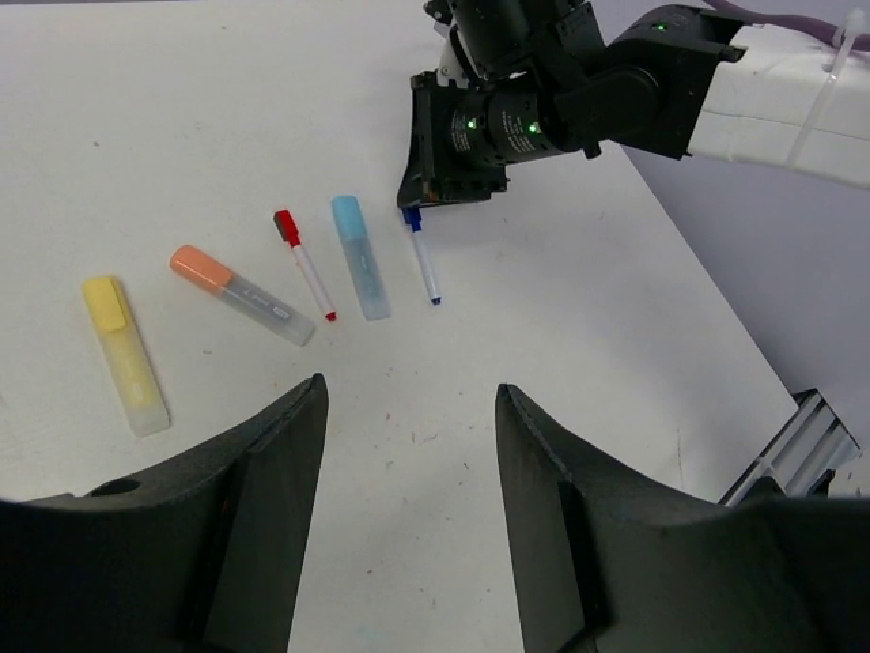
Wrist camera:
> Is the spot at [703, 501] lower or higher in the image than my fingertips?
lower
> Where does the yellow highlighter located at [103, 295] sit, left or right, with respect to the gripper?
left
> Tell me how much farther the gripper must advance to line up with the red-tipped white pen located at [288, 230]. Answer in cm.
27.1 cm
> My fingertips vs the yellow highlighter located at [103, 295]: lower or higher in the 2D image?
lower
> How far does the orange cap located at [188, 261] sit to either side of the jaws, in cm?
18.3 cm left
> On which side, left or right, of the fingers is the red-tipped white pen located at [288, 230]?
left
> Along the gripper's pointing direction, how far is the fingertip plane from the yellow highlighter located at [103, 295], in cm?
16.8 cm
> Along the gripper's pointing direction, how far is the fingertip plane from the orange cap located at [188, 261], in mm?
212 mm
